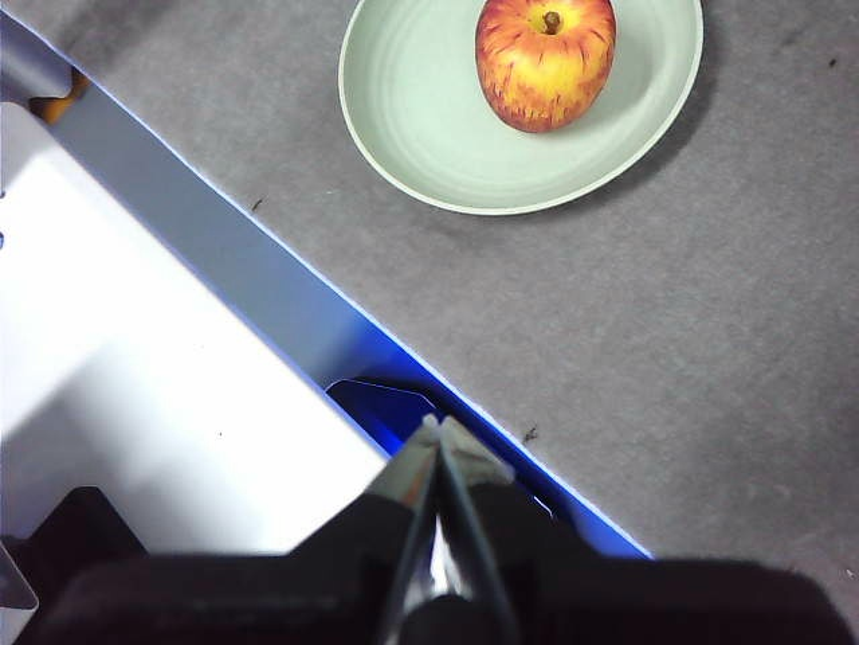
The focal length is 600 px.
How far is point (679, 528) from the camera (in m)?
0.281
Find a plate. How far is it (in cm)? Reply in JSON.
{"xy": [430, 120], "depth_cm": 36.9}
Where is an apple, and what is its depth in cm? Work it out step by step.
Pixel: (545, 62)
Edges: (477, 66), (611, 66)
Span in the image = 611 - 477 = 134 px
Actual span ~ 6.6 cm
Distance = focal length * actual span / span in the image = 600 * 6.6 / 134 = 29.6 cm
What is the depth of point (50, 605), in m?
0.344
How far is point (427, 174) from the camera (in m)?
0.352
